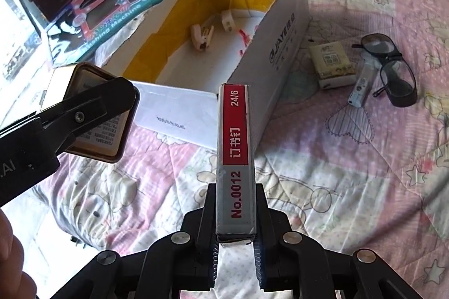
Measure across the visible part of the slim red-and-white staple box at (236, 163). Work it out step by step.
Actual size ≈ 1.4 cm
Endpoints: (218, 163), (253, 163)
Size in the image = 253 − 218 = 35 px
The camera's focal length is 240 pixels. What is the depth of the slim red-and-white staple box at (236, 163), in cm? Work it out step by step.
Distance from the camera = focal length × actual size ÷ size in the image = 240 × 1.4 ÷ 35 = 9.6 cm
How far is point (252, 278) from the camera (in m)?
0.217
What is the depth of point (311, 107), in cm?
31.1
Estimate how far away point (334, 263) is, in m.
0.068
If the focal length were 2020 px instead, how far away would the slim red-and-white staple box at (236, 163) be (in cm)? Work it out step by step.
Distance from the camera = focal length × actual size ÷ size in the image = 2020 × 1.4 ÷ 35 = 80.8 cm
